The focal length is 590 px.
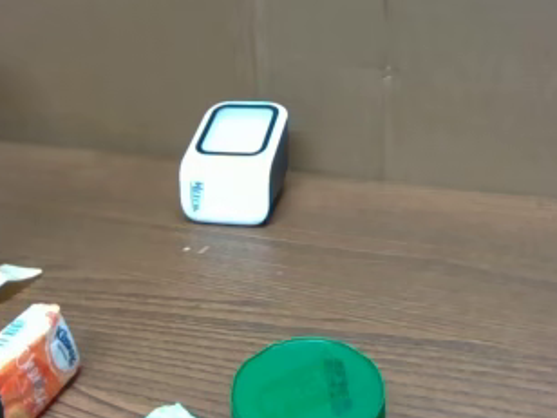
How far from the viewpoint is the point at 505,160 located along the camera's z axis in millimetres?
581

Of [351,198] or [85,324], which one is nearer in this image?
[85,324]

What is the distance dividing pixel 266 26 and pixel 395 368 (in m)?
0.400

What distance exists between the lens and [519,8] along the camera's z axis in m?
0.519

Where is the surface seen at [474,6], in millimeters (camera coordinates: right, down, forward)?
(181, -187, 534)

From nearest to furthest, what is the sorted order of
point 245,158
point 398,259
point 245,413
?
point 245,413 < point 398,259 < point 245,158

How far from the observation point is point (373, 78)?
0.602 meters

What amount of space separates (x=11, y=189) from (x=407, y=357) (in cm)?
51.2

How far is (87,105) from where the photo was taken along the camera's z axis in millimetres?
780

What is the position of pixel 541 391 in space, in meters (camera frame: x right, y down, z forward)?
(0.156, 0.108, 0.346)

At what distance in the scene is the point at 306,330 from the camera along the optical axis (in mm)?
412

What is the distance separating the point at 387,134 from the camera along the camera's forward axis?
0.621 metres

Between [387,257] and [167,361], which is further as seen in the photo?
[387,257]

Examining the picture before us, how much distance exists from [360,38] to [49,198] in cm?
37.7

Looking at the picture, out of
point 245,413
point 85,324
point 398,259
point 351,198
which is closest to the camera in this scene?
point 245,413

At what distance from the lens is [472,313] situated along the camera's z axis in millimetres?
419

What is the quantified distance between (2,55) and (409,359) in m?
0.705

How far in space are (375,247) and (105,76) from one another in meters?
0.433

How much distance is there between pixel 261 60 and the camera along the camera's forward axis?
0.645m

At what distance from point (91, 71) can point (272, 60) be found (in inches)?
10.23

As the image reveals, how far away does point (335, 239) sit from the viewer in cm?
52.8

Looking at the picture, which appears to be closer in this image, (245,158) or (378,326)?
(378,326)

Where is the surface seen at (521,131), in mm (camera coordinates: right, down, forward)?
(237, -76, 563)
